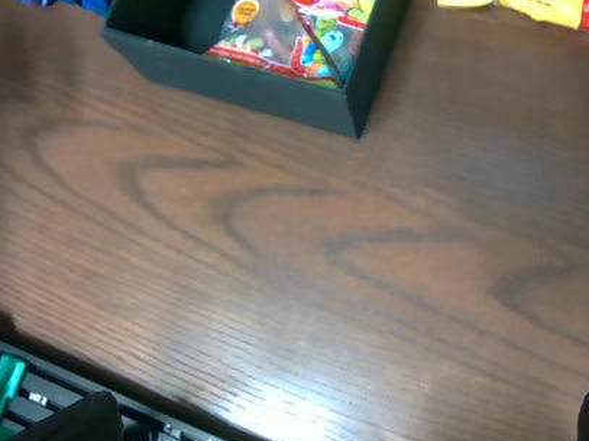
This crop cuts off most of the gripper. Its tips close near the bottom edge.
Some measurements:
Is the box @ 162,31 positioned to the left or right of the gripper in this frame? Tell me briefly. Should be left.
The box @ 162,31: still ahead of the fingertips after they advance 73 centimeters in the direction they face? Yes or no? No.
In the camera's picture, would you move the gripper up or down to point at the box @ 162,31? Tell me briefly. Camera frame says up.
